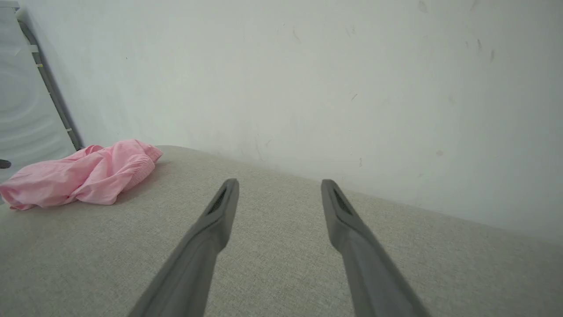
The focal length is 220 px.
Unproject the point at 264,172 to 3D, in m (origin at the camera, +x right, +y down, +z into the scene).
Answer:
(-0.028, 0.027, 0.400)

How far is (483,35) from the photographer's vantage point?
0.268 meters

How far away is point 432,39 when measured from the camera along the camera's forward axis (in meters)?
0.299

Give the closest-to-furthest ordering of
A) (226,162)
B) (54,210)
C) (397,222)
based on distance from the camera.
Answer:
(397,222)
(54,210)
(226,162)

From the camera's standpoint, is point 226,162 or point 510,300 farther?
point 226,162

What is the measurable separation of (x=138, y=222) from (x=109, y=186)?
8.0 centimetres

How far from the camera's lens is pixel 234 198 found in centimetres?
9.8

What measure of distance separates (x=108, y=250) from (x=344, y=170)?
16.08 inches

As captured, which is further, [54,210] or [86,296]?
[54,210]

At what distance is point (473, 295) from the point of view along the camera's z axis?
17.6 cm

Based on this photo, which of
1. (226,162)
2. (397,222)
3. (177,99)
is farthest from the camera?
(177,99)

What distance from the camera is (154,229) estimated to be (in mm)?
254

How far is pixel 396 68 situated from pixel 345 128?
0.134 m

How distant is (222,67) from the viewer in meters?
0.524

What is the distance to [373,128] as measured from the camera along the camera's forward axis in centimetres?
39.8

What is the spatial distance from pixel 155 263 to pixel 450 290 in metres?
0.271

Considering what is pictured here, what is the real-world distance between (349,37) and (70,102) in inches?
63.49

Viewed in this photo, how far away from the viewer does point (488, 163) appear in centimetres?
32.4

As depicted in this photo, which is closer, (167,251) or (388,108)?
(167,251)

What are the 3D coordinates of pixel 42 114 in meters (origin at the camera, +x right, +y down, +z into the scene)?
(-1.315, -0.244, 1.156)

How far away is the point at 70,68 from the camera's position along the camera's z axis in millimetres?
1031

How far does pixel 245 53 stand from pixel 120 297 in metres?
0.460

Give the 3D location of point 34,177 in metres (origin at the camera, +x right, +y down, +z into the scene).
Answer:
(-0.376, 0.030, 0.318)
